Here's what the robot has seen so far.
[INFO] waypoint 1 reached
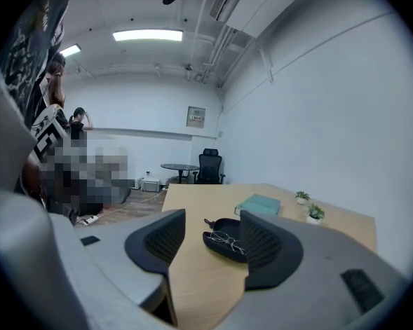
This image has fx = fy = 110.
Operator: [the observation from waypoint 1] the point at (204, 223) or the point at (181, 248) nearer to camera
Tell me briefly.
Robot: The point at (181, 248), I think.
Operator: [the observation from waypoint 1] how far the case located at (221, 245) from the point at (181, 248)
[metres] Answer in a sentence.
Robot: It comes to 0.114 m.
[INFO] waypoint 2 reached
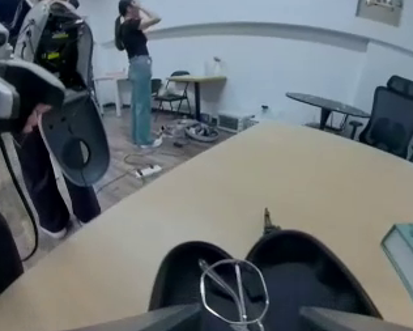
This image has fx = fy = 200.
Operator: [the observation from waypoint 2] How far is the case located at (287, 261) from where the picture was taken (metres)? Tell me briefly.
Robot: Roughly 0.150 m from the viewpoint.
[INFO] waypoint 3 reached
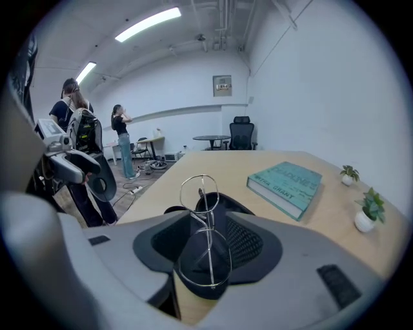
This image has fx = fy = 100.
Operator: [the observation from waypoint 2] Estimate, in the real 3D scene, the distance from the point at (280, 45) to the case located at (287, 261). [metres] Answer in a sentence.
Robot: The distance is about 2.733 m.
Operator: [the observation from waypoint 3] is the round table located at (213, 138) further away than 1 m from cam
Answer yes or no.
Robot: yes
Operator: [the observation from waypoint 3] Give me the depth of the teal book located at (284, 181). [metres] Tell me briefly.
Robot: 0.234 m from the camera.
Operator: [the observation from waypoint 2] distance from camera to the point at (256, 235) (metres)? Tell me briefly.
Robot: 0.202 m or so.
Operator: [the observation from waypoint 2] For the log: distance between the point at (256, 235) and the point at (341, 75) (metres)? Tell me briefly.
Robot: Looks like 2.520 m.
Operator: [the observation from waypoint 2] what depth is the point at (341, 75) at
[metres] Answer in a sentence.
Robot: It's 1.910 m away.
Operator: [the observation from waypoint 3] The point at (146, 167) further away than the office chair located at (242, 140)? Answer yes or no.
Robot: yes
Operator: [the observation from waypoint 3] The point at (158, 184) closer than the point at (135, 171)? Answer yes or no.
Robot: yes
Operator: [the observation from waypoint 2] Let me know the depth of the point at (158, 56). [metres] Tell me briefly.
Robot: 3.478 m or so.
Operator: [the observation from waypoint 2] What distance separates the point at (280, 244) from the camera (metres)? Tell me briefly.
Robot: 0.160 m.
